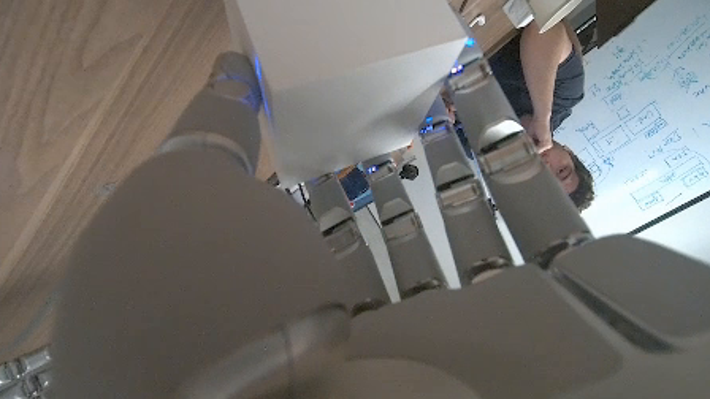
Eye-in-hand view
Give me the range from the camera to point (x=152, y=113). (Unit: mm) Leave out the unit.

278

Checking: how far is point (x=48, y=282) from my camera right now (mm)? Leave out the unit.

417

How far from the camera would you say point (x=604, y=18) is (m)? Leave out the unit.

0.656

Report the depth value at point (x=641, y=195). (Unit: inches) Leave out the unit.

65.8

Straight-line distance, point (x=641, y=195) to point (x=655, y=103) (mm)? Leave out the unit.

381

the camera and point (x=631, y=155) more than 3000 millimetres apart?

Nope

